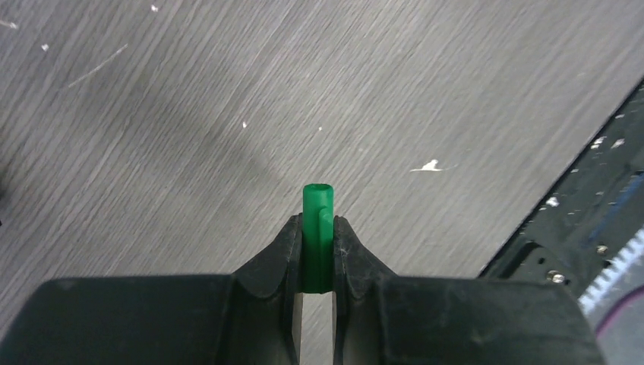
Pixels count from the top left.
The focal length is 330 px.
[request] What size is the green-capped marker along its longest edge? Report lengths in cm. A rough figure will do.
[reply] ~4 centimeters
[request] How far does the camera sit from the green-capped marker? Report lengths in cm. A rough figure will do.
[reply] ~11 centimeters
